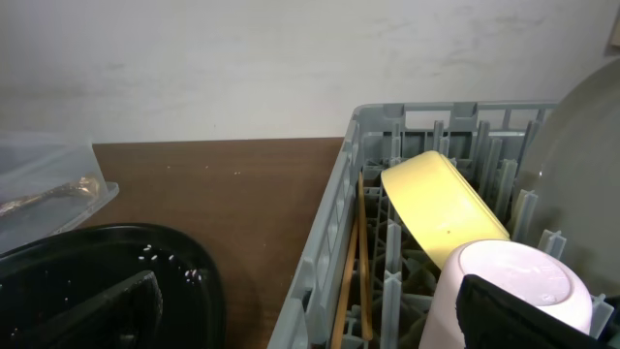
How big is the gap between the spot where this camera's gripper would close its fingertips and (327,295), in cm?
14.5

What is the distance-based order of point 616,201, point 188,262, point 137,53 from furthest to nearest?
point 137,53 > point 188,262 > point 616,201

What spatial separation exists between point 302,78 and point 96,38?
1.403ft

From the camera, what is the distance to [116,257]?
1.239ft

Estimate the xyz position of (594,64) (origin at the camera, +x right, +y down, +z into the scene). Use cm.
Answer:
(46.2, -17.6, 50.2)

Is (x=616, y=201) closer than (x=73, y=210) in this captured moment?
Yes

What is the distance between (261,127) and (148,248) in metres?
0.35

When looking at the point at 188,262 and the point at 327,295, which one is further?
the point at 188,262

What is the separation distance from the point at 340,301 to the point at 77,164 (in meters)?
0.44

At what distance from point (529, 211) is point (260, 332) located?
0.25 metres

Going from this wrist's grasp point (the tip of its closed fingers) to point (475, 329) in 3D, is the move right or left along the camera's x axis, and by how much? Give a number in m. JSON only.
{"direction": "right", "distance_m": 0.046}

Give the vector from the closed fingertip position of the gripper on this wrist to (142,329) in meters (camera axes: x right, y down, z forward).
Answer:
(-0.045, 0.008, -0.009)

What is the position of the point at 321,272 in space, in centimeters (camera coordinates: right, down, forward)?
(1.0, 6.9, 21.9)

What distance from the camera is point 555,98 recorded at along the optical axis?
0.53 meters

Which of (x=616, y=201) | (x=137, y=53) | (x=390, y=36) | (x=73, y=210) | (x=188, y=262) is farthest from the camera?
(x=137, y=53)

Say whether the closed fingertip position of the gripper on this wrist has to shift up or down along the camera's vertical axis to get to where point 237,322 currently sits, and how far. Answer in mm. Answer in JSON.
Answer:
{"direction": "down", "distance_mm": 102}

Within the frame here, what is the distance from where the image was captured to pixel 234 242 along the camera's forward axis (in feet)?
1.28

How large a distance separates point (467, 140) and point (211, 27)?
1.573 feet

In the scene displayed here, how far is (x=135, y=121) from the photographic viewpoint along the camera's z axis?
0.71 metres

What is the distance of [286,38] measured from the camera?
0.56 m

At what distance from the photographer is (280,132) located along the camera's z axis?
25.90 inches

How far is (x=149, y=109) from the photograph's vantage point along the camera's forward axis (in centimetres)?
68.6

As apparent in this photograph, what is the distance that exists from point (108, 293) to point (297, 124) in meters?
0.58

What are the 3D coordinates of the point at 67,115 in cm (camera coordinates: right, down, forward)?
(-56.5, -13.6, 73.4)

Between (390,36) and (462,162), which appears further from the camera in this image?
(390,36)

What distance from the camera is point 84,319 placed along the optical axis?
0.07 m

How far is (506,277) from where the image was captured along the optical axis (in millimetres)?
142
